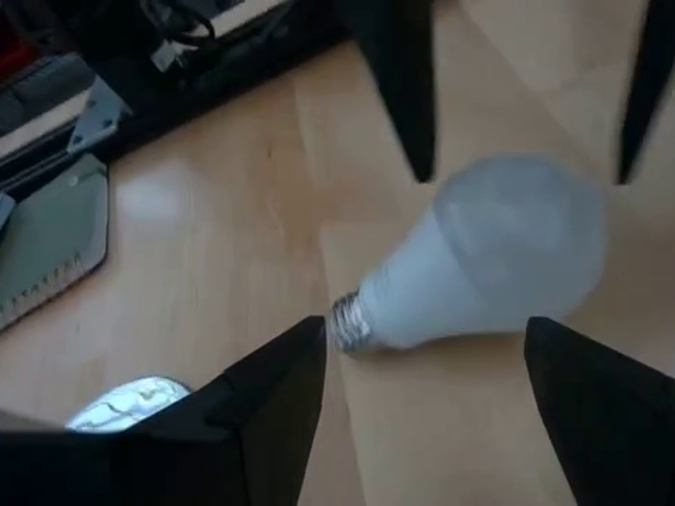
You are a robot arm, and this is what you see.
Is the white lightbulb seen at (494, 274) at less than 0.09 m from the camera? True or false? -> false
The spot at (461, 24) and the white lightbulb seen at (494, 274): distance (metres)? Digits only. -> 0.215
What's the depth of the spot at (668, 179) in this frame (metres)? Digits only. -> 0.172
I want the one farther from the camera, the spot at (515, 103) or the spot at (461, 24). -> spot at (461, 24)
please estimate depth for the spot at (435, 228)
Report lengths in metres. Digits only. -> 0.153
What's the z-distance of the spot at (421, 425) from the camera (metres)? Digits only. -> 0.168
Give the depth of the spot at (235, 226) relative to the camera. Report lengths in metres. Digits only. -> 0.280
